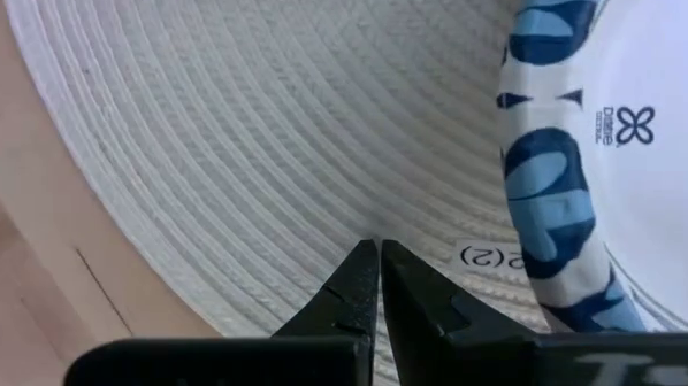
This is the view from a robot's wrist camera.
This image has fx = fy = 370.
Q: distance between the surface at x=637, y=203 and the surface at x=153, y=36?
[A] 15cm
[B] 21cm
[A]

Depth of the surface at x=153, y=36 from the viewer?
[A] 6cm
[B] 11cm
[B]

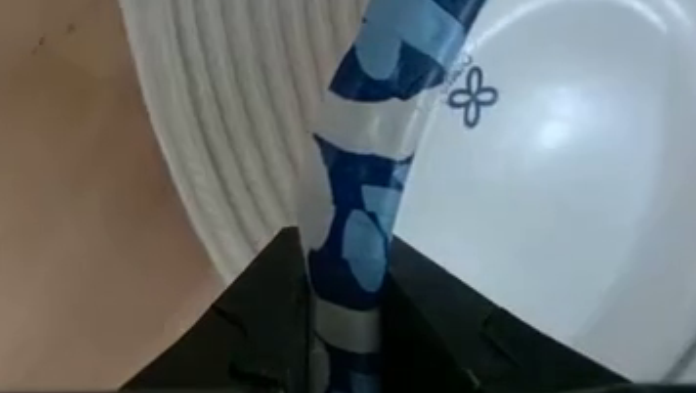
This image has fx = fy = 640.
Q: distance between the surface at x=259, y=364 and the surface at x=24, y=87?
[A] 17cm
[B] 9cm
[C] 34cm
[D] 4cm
[B]

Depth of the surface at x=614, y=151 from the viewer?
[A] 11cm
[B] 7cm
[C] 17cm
[C]

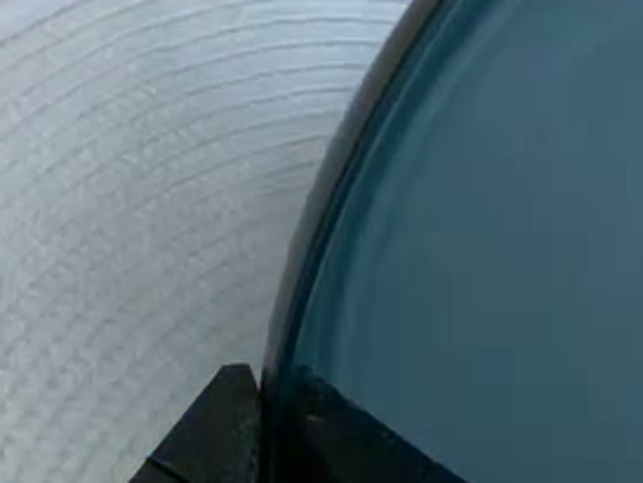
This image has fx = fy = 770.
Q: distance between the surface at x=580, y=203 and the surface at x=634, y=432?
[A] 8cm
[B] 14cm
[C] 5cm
[C]

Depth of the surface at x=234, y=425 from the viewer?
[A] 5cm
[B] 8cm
[B]

